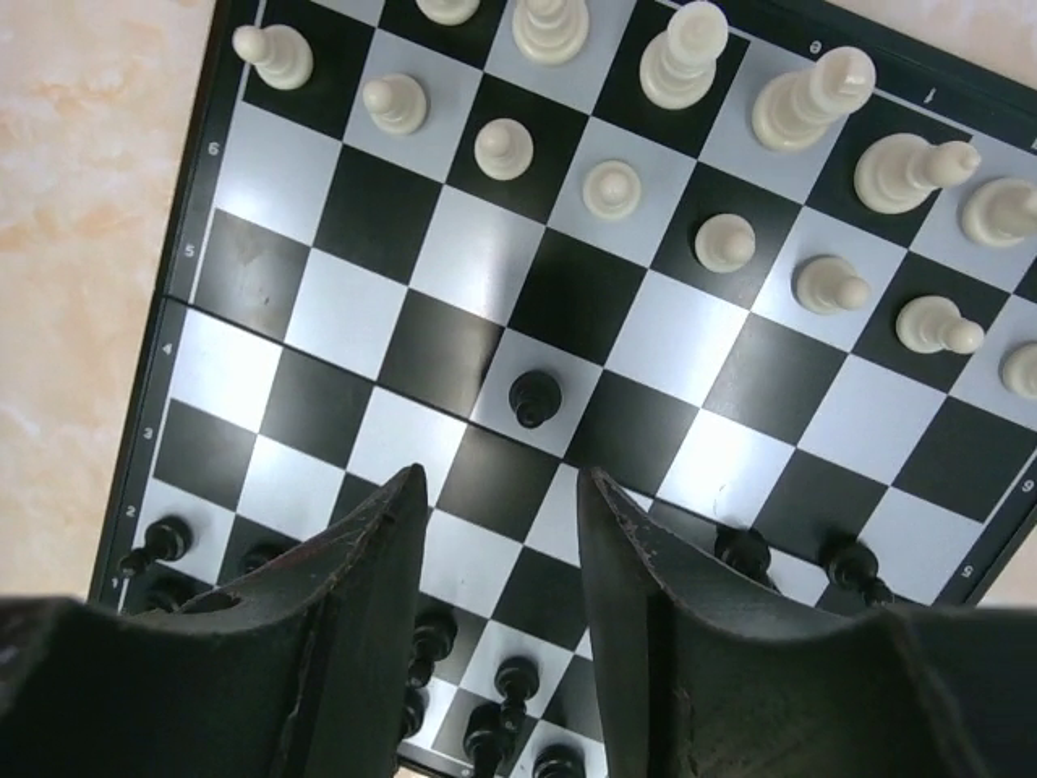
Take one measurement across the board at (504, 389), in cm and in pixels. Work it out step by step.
Actual size ≈ 26.8 cm
Opposite edges: (135, 389), (1003, 389)
Size in pixels = 1003 − 135 = 868 px
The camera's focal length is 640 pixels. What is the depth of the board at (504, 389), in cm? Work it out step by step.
Distance = focal length × actual size ÷ size in pixels = 640 × 26.8 ÷ 868 = 19.8 cm
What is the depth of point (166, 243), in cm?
19.4
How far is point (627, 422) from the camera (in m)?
0.193
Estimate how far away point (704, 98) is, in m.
0.167
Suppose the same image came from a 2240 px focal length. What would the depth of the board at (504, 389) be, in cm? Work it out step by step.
Distance = focal length × actual size ÷ size in pixels = 2240 × 26.8 ÷ 868 = 69.2 cm
